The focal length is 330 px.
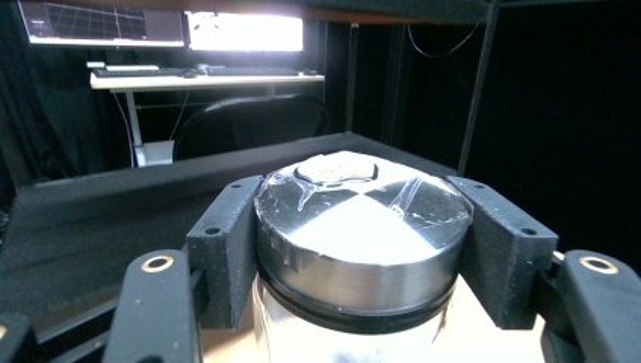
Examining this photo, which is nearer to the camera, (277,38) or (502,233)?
(502,233)

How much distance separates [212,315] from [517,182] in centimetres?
132.9

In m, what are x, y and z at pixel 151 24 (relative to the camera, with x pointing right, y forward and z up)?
(-0.834, 1.626, 0.783)

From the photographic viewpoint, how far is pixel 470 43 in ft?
4.069

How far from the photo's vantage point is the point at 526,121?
1116 mm

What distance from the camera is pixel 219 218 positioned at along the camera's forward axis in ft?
0.260

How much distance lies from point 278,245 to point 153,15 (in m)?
1.934

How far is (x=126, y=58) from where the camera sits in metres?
1.675

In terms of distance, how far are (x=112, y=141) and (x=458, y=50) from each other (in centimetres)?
185.4

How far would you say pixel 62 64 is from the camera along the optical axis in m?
1.636

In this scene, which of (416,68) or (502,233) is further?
(416,68)

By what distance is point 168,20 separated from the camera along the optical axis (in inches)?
65.39

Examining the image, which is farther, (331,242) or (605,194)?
(605,194)

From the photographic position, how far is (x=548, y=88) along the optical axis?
104.3 cm

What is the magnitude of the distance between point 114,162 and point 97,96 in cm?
38.5

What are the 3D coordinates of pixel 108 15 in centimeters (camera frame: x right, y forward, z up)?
(-98.1, 151.2, 77.1)

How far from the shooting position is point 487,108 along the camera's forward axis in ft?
4.017

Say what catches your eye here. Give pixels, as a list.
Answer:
- silver-lidded jar (360, 250)
